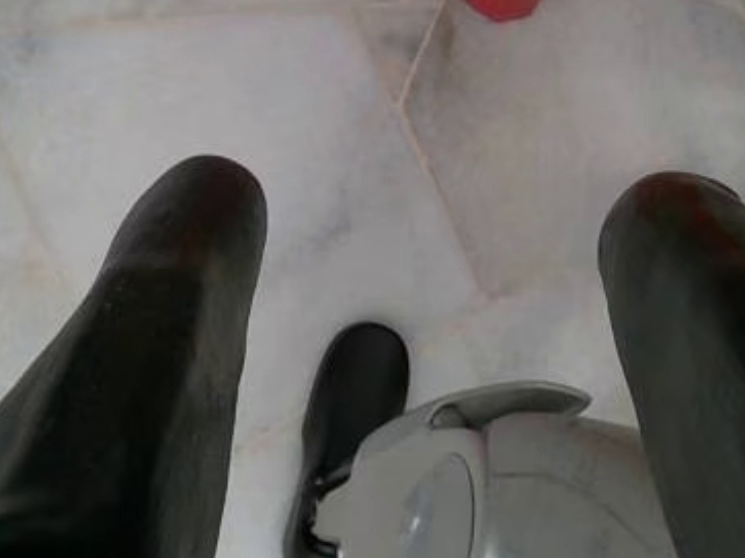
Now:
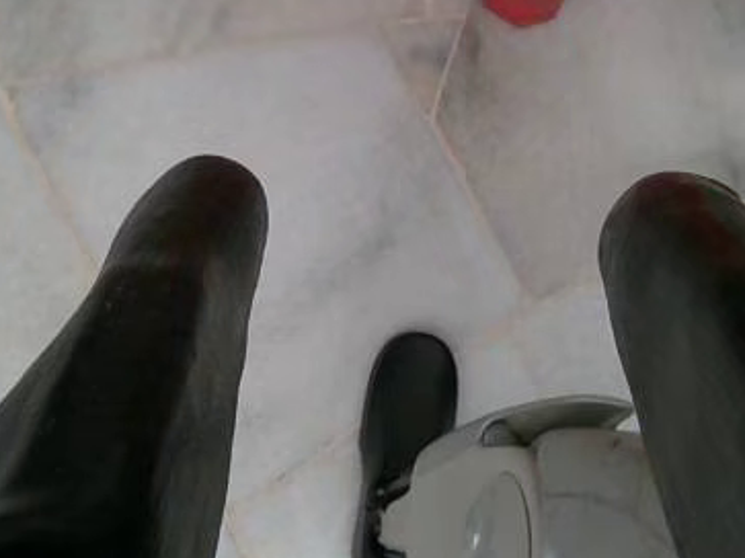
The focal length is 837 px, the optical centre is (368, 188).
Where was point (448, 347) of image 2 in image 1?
[402, 340]
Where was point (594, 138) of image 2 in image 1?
[561, 140]
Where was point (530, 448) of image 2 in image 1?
[480, 431]
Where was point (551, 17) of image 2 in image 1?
[527, 14]
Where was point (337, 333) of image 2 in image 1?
[285, 317]
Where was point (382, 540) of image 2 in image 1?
[316, 531]
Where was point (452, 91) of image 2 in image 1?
[422, 80]
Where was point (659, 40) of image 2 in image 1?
[633, 47]
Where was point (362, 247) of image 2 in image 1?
[318, 231]
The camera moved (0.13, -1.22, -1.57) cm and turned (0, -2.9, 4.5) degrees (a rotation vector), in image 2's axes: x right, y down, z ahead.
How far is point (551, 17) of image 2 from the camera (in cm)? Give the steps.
Same point in image 1: (527, 14)
Lens distortion: small
Without the rotation = (527, 14) rotated by (0, 2.9, -4.5) degrees = (557, -2)
Disparity in y = -2 − 17 = -19 px
Pixels from centre = -2 − 188 = -190 px
Depth = (focal length × move down − pixels from centre × move ahead) ÷ disparity = (837 × (-1.22) − (-190) × (-1.57)) ÷ (-19) = (-1021.14 − 298.3) ÷ (-19) = -1319.44 ÷ (-19) = 69.4 cm
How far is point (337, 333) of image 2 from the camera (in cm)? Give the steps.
Same point in image 1: (285, 317)
Lens distortion: small
Without the rotation = (285, 317) rotated by (0, 2.9, -4.5) degrees = (338, 321)
Disparity in y = 321 − 333 = -12 px
Pixels from centre = 321 − 188 = 133 px
Depth = (focal length × move down − pixels from centre × move ahead) ÷ disparity = (837 × (-1.22) − 133 × (-1.57)) ÷ (-12) = (-1021.14 − (-208.81)) ÷ (-12) = -812.33 ÷ (-12) = 67.7 cm
